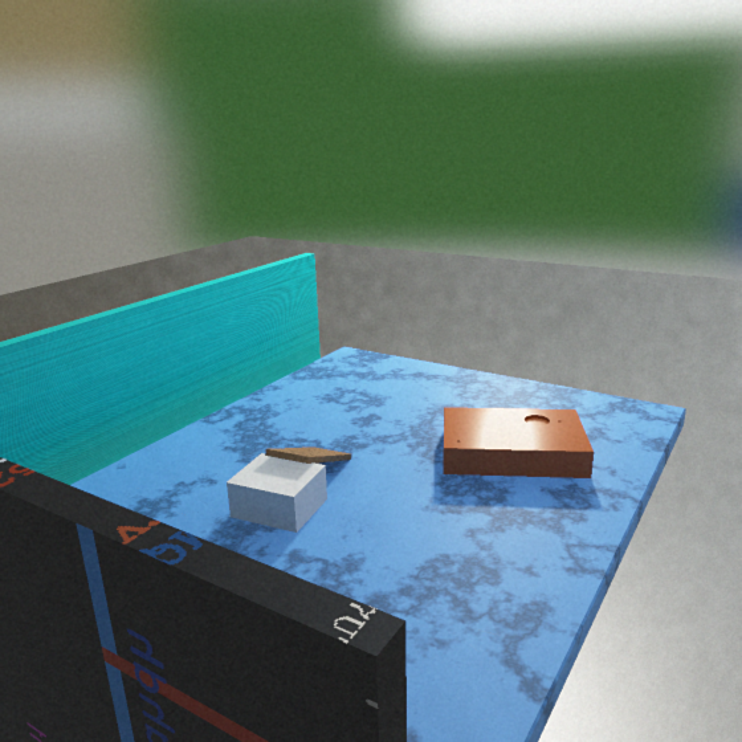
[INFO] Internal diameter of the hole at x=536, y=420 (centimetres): 3.4
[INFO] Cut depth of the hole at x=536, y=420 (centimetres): 0.5
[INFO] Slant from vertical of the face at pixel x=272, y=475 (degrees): 90
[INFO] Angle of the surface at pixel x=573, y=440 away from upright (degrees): 90
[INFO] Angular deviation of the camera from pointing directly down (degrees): 69
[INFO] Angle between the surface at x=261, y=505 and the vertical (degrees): 0
